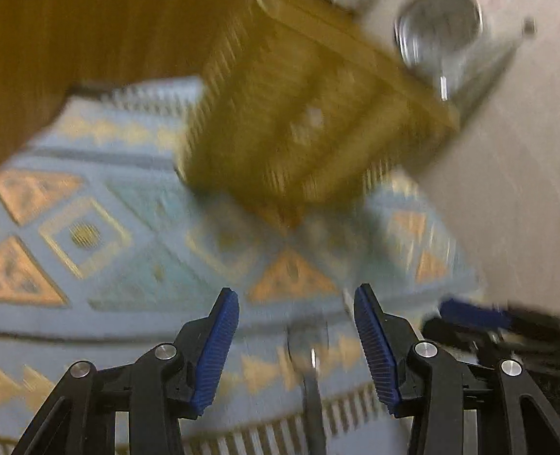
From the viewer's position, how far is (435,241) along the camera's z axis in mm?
369

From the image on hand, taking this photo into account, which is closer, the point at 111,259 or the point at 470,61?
the point at 111,259

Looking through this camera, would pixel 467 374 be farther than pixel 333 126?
No

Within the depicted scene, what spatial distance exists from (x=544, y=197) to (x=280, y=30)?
0.54 m

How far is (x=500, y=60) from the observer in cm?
41.6

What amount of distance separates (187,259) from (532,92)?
654mm

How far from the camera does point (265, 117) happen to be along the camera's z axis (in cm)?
17.2

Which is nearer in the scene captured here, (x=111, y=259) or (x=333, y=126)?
(x=111, y=259)

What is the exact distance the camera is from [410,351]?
7.3cm

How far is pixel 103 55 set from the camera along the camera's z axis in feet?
2.99

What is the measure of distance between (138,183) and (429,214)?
0.38 m

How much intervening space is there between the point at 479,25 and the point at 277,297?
0.69 metres

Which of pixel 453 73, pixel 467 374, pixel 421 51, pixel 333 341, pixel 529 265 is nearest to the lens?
pixel 467 374

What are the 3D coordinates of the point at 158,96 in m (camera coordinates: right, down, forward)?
(-0.118, -0.123, 0.249)

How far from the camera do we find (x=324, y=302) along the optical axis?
0.23 meters

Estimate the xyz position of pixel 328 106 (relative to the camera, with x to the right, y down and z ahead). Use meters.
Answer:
(0.028, -0.073, 0.168)

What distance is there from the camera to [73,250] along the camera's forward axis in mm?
151

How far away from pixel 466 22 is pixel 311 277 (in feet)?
2.47

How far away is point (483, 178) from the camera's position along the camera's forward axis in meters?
0.50

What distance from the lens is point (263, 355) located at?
0.18 meters

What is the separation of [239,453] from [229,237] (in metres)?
0.15

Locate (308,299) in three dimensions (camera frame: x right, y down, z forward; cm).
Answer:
(2.1, 5.5, 22.2)

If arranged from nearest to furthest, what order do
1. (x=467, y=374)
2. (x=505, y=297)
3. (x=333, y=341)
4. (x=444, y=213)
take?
1. (x=467, y=374)
2. (x=333, y=341)
3. (x=505, y=297)
4. (x=444, y=213)
